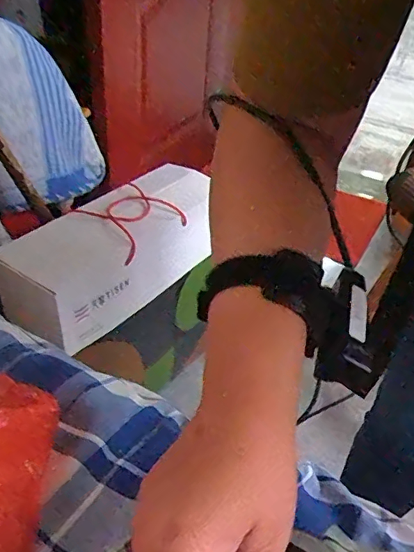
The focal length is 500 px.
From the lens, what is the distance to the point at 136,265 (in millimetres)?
841

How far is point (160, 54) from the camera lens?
1.513 m

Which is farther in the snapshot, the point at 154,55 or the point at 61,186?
the point at 154,55

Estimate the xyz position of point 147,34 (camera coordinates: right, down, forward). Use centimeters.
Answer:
(-16.4, -65.9, 144.3)

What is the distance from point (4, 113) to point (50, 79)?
156 mm

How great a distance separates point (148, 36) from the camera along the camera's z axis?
1448 millimetres

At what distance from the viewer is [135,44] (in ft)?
4.604

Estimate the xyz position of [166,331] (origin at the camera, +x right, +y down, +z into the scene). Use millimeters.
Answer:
(-83, 114, 1002)

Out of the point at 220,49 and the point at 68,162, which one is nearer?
the point at 68,162

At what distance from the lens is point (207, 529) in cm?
20.8

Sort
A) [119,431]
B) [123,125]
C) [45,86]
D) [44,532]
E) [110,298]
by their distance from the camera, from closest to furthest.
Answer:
[44,532] → [119,431] → [110,298] → [45,86] → [123,125]

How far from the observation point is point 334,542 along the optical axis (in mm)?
275

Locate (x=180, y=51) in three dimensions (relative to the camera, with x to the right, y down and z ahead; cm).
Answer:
(-8.0, -68.3, 160.3)

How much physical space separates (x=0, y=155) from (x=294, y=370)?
912 mm

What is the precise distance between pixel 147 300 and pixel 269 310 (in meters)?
0.656

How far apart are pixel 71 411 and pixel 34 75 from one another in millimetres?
860

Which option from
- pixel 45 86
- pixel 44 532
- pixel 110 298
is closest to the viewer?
pixel 44 532

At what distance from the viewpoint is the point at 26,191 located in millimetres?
1105

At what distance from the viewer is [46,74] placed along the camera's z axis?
1072mm

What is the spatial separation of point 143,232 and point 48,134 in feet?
1.382

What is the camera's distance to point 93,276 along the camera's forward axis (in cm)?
80.1

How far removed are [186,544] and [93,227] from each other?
0.701 m
